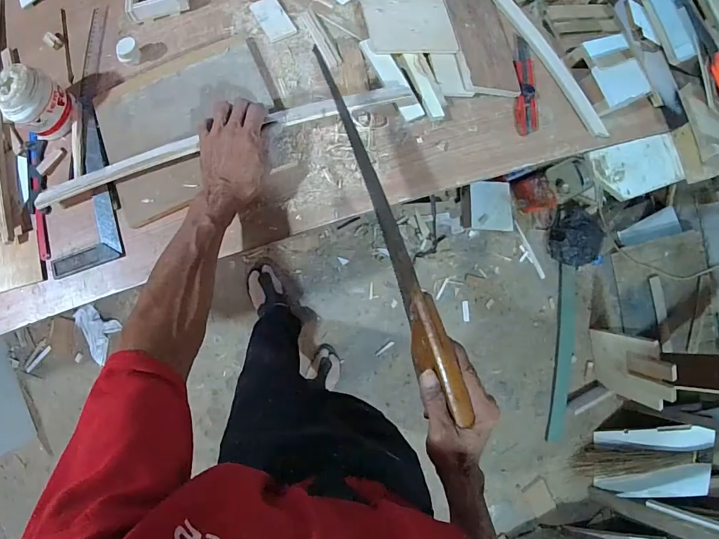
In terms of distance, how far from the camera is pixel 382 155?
0.563 meters

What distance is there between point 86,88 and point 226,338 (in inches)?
35.01

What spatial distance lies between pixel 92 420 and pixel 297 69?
0.500m

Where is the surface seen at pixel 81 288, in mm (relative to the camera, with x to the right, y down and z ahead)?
(-376, 24, 505)

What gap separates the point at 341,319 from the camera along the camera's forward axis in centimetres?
131.1

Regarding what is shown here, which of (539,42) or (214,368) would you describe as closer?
(539,42)

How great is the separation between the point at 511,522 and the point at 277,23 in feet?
5.588

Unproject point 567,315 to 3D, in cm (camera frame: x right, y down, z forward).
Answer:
(74.6, 15.2, 141.2)

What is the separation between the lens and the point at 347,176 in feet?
1.824

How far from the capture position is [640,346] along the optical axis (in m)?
1.184

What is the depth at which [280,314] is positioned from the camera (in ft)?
3.681

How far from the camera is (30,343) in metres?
1.165

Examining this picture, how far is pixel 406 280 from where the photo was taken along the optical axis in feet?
1.446

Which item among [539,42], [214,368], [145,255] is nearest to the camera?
[145,255]

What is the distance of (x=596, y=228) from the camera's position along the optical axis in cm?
139.2

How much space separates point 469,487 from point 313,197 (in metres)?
0.389

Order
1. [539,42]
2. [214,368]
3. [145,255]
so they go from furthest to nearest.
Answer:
[214,368], [539,42], [145,255]

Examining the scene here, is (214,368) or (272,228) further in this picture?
(214,368)

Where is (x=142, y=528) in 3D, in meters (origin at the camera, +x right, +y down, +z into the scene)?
(-0.114, 0.146, 0.188)

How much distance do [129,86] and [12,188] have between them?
23.7 cm

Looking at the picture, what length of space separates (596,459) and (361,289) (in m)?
1.179

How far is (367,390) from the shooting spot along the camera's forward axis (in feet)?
4.285
